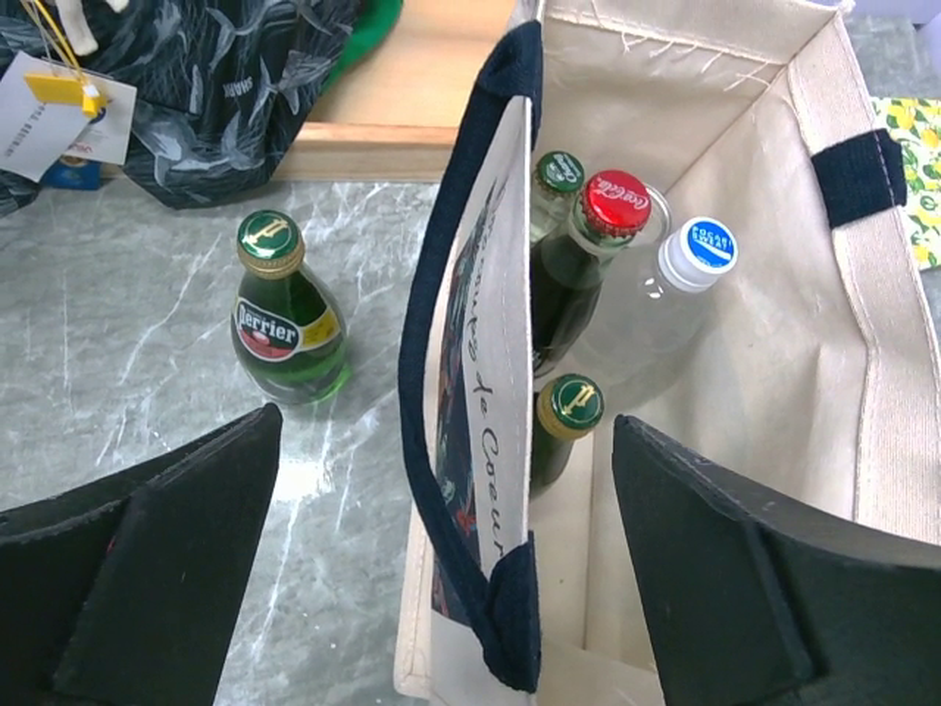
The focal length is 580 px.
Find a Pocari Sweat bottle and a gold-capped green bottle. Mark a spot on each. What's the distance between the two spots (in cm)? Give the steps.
Pocari Sweat bottle: pixel (652, 308), depth ≈ 29.8 cm
Gold-capped green bottle: pixel (288, 330), depth ≈ 29.8 cm
Gap across the image ≈ 18.9 cm
Depth gap = 29.8 - 29.8 = 0.0 cm
Distance = sqrt(gap across the image^2 + depth gap^2) = sqrt(18.9^2 + 0.0^2) = 18.9 cm
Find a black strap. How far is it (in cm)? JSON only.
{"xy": [860, 175], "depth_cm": 24.5}
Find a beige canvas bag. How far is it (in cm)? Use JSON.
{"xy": [804, 389], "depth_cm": 26.6}
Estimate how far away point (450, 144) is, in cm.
45.1
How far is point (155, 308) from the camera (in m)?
0.413
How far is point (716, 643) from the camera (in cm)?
8.6
